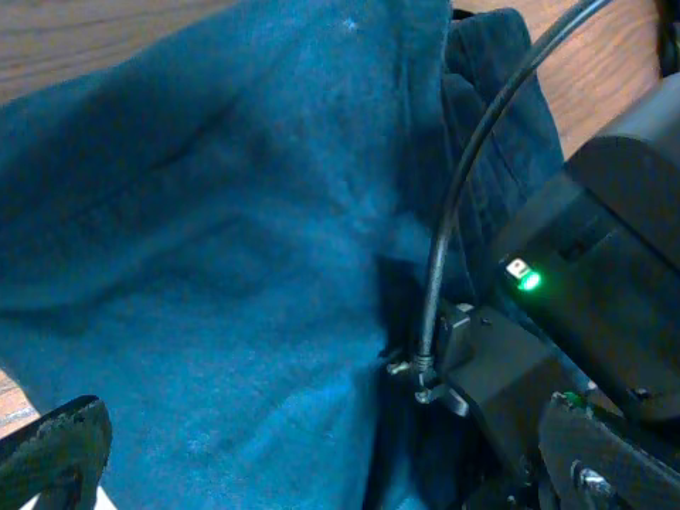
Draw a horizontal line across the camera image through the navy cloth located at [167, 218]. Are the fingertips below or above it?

below

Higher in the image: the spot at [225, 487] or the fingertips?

the fingertips

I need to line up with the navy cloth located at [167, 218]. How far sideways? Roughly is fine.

left by 0.07 meters

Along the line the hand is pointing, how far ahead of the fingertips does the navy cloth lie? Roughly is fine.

about 0.11 meters

